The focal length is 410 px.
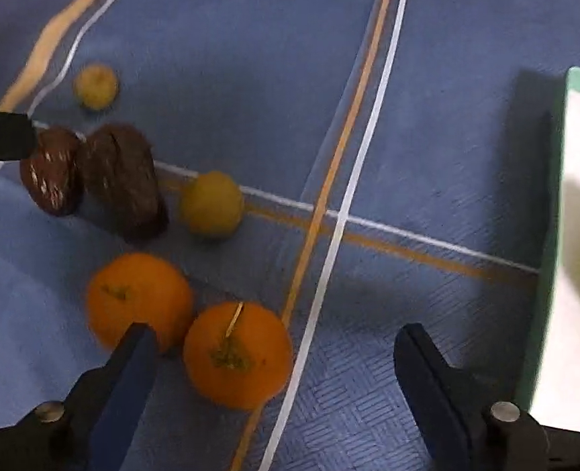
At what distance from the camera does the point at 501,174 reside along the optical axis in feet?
0.526

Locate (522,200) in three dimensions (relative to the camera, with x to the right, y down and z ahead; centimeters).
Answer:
(9.9, -1.4, 15.5)

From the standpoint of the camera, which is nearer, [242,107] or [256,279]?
[256,279]

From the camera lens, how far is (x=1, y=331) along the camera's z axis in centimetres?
16.1

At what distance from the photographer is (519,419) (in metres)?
0.068

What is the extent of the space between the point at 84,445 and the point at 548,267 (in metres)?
0.147

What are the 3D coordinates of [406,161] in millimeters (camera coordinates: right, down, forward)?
(50, -31, 169)

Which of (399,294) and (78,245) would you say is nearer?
(399,294)

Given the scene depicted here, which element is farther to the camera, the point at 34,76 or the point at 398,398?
the point at 34,76

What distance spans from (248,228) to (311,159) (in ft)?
0.133

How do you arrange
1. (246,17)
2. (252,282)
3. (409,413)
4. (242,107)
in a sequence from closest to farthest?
(409,413), (252,282), (242,107), (246,17)

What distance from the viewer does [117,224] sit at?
17.2cm

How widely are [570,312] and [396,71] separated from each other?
13.6 cm

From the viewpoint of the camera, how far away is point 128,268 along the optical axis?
0.136 metres

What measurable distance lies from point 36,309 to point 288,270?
0.119 meters

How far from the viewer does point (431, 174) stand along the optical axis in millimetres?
165

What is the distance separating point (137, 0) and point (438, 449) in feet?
0.997

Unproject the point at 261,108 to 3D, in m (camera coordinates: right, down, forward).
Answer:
(-0.013, -0.060, 0.189)

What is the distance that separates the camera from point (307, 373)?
0.141 metres

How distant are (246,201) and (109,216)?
0.214ft

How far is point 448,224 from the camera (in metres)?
0.156

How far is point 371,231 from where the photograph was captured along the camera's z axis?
15.9cm

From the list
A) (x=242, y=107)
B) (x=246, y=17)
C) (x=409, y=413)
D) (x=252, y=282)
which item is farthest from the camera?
(x=246, y=17)
